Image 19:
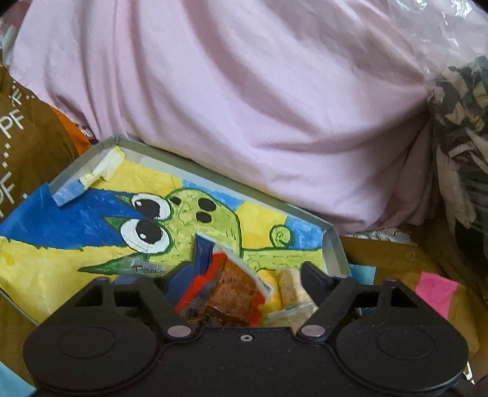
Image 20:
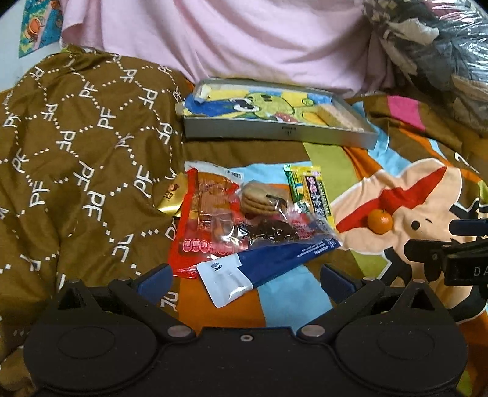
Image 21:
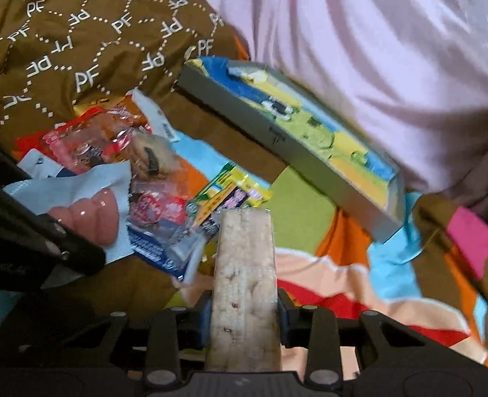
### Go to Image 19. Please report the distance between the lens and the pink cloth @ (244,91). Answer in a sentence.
The distance from the camera to the pink cloth @ (244,91) is 26.7 cm.

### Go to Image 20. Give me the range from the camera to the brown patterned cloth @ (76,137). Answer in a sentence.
The brown patterned cloth @ (76,137) is at a depth of 23.4 cm.

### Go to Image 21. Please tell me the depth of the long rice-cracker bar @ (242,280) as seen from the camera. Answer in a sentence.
The long rice-cracker bar @ (242,280) has a depth from the camera of 13.4 cm.

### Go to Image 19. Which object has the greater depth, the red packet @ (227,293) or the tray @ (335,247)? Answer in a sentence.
Of the red packet @ (227,293) and the tray @ (335,247), the one with the larger depth is the tray.

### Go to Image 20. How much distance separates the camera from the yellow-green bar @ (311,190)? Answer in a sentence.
From where the picture was taken, the yellow-green bar @ (311,190) is about 30.3 cm away.

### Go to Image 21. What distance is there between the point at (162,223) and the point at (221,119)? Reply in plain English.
Straight-line distance, the point at (162,223) to the point at (221,119): 20.0 cm.

